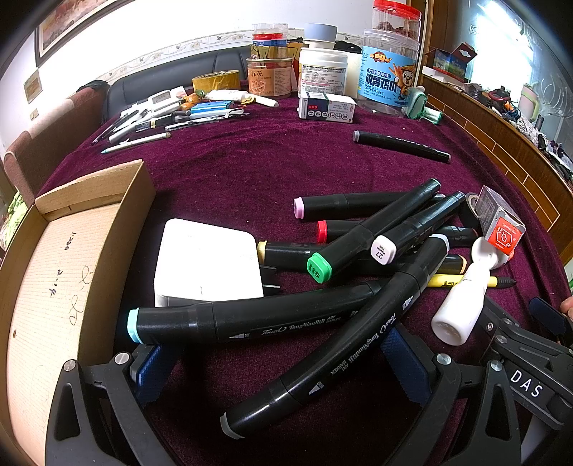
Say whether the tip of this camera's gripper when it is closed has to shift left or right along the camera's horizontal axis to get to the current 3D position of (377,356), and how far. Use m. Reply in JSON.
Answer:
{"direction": "right", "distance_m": 0.051}

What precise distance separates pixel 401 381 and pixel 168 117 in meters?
0.409

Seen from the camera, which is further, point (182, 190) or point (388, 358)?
point (182, 190)

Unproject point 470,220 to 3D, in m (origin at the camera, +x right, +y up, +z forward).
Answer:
(0.174, 0.025, 0.148)

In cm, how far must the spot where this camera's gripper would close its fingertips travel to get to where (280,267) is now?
2.5

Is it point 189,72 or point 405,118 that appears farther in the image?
point 189,72

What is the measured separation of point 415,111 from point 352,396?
44.3cm

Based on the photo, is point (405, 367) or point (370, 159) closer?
point (405, 367)

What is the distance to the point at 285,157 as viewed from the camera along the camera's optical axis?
207mm

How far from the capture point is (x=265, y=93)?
0.326 meters

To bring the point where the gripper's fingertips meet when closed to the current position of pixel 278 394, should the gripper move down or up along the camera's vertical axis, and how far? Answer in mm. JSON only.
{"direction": "down", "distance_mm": 24}

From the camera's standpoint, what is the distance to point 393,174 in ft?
0.647

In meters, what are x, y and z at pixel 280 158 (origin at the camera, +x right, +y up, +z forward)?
(-0.002, 0.088, 0.206)

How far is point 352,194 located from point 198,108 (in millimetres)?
294

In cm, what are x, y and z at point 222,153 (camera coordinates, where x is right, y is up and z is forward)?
(-6.3, 10.0, 21.3)

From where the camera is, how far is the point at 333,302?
96 millimetres

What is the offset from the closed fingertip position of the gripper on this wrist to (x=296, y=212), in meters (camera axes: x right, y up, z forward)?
(0.010, 0.059, 0.016)

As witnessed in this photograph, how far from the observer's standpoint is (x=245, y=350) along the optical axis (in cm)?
10.4

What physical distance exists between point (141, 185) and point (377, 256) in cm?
17.4

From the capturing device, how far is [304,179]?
0.186m

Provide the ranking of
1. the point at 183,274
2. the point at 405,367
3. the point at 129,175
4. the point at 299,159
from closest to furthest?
the point at 405,367 < the point at 183,274 < the point at 129,175 < the point at 299,159

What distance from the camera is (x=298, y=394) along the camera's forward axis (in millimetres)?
74

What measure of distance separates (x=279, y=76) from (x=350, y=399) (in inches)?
17.16

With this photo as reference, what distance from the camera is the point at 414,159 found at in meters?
0.221

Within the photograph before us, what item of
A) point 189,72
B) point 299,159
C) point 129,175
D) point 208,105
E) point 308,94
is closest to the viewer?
point 129,175

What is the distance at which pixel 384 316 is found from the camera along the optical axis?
0.084 m

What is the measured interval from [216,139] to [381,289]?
0.795 ft
